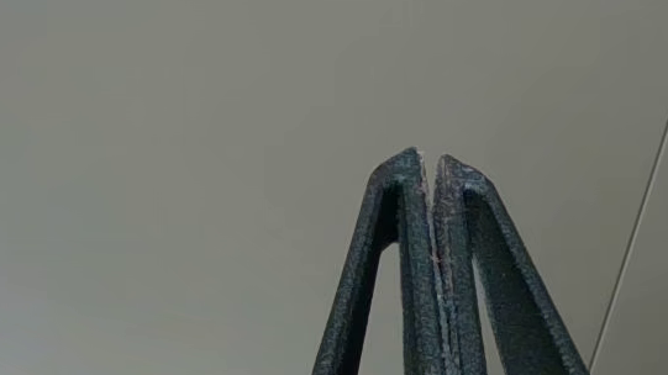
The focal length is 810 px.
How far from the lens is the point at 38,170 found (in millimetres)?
430

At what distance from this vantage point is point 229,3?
328 mm

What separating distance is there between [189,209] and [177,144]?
47 millimetres

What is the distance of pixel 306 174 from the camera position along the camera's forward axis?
0.393 metres

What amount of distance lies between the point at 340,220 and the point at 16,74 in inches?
6.67

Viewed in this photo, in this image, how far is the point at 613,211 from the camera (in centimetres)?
37.3

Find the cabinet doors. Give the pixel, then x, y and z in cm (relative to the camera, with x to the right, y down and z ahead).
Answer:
(166, 157), at (-8.3, -1.5, 40.3)

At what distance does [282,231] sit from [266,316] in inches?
3.44

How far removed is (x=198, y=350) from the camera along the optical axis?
54.1 cm

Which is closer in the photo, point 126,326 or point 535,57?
point 535,57

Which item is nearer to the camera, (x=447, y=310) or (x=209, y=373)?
(x=447, y=310)

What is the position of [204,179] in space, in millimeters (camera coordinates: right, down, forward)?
(-65, -4, 410)

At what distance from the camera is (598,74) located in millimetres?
319

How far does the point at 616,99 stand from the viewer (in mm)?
326

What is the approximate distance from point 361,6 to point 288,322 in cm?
23.8

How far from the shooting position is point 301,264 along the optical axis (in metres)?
0.447

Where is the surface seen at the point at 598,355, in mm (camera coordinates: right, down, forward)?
(155, 99, 461)

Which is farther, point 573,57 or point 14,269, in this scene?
point 14,269
